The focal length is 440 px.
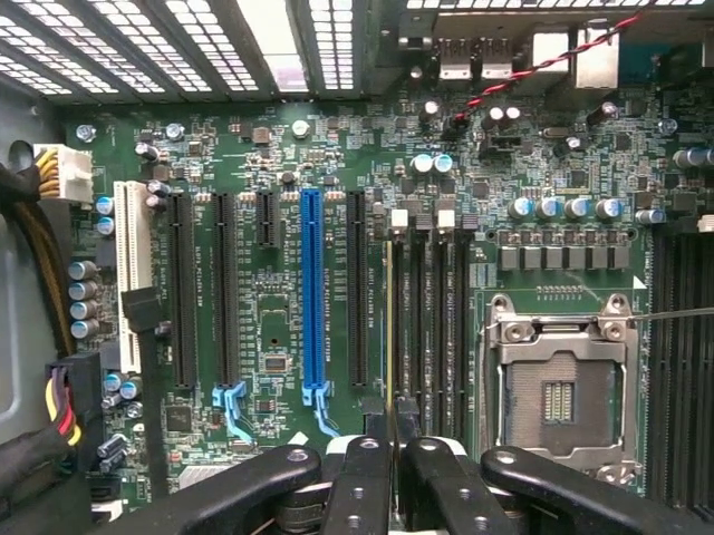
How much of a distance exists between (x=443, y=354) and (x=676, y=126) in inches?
6.03

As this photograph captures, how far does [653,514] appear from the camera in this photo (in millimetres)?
80

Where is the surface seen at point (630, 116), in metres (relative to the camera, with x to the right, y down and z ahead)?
(0.129, -0.073, 0.203)

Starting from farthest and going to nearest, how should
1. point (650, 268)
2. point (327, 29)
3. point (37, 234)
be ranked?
point (650, 268), point (37, 234), point (327, 29)

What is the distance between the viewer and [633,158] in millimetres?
204

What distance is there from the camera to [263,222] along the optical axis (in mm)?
196

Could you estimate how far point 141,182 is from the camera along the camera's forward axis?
0.204 meters

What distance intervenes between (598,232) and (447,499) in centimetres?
16.9

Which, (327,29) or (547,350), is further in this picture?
(547,350)

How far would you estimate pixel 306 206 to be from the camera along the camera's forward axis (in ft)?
0.644

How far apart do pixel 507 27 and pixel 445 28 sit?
0.96 inches

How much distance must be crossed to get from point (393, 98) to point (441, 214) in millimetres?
61

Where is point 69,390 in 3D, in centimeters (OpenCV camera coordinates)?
(-12.3, 5.1, 18.7)

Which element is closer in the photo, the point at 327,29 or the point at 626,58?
the point at 327,29

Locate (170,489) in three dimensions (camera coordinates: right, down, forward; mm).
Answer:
(-91, 106, 213)

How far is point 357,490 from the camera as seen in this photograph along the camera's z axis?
86mm

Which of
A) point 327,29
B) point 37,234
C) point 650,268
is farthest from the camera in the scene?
point 650,268

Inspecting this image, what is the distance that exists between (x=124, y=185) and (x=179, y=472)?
138 millimetres

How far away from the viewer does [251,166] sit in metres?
0.205

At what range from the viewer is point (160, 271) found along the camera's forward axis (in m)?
0.207

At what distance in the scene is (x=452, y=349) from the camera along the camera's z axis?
0.207 metres

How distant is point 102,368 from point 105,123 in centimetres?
11.6
